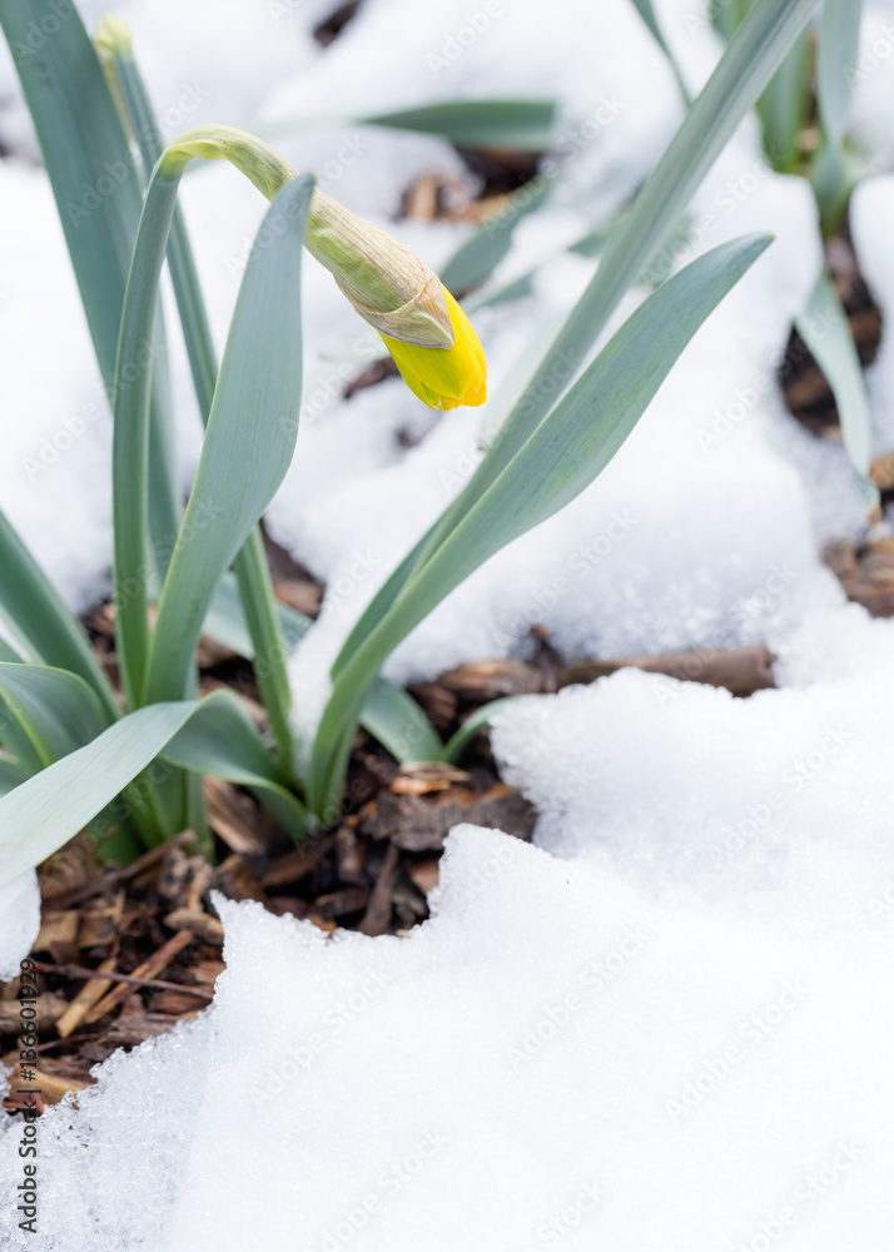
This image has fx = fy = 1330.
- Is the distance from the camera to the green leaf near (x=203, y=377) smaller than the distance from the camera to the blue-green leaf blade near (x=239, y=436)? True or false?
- False
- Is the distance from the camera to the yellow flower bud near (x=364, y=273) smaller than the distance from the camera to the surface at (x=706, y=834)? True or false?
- True
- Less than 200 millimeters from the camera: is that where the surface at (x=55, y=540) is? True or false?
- False
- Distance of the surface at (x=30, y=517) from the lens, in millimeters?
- 462 millimeters
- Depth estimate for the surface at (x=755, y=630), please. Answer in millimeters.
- 446 millimeters
